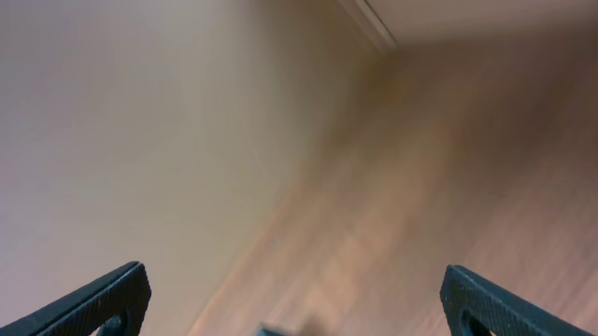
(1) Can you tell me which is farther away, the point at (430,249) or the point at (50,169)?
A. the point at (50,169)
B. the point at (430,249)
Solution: A. the point at (50,169)
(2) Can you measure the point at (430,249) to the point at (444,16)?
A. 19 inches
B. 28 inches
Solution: A. 19 inches
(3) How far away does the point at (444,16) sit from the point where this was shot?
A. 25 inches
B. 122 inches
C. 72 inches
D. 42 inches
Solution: A. 25 inches
